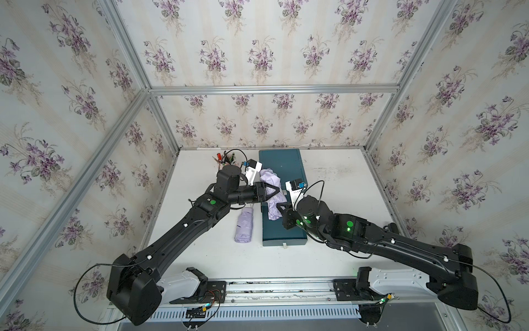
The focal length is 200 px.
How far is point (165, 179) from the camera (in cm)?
114.2
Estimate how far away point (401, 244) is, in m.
0.444
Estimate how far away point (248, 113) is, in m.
1.096
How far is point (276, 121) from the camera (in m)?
1.135
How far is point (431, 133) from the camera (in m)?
0.844
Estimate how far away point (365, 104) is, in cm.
106.9
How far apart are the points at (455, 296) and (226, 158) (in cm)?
90.9
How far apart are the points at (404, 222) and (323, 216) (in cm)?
75.3
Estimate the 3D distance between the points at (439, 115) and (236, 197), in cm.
86.2
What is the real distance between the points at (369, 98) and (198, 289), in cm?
112.9
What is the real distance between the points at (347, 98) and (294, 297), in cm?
94.0
